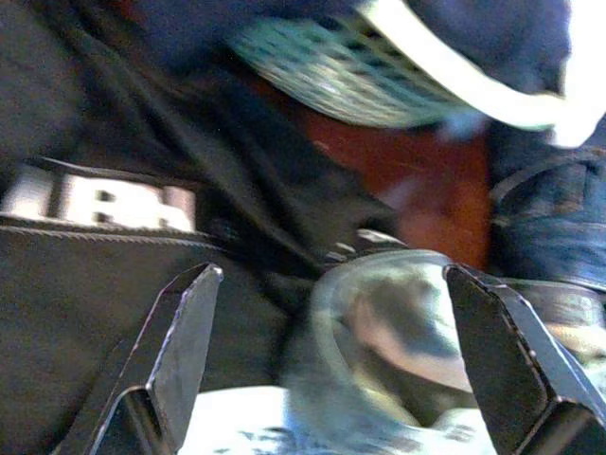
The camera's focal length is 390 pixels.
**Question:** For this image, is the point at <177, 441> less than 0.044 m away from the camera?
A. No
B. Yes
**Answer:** A

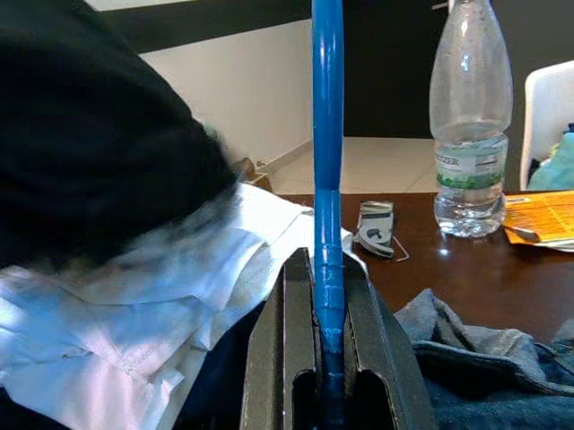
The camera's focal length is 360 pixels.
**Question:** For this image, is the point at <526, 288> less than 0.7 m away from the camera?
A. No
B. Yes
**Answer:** B

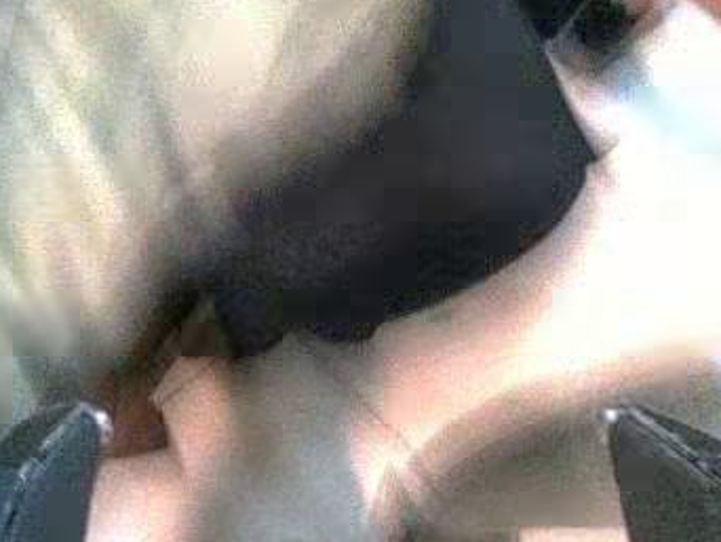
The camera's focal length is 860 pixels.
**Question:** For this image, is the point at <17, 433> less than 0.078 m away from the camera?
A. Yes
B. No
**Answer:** B

